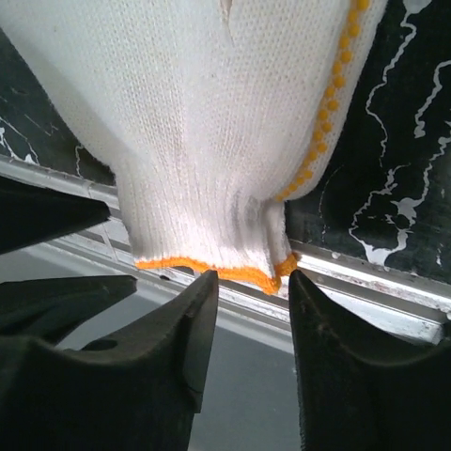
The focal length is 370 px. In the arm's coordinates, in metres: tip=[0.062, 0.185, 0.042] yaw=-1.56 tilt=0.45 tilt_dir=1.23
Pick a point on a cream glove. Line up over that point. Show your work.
Cream glove: at (212, 102)
Where the gripper would land: (267, 256)
Gap right in the picture: about -0.019 m
Gap up in the picture: about 0.065 m
Picture right, in the arm's axes = (cos(yaw), sin(yaw)) = (cos(-1.56), sin(-1.56)) = (0.011, -1.000)
Picture up, in the arm's axes = (-sin(yaw), cos(yaw)) = (1.000, 0.011)
Move = gap right * picture right + gap up * picture up = -0.019 * (0.011, -1.000) + 0.065 * (1.000, 0.011) = (0.065, 0.020) m
Target = tip + move = (0.062, 0.185) + (0.065, 0.020) = (0.127, 0.205) m
Distance to move = sqrt(0.065^2 + 0.020^2) = 0.068 m
Lined up to begin with (within 0.02 m)? 0.068 >= 0.02, so no
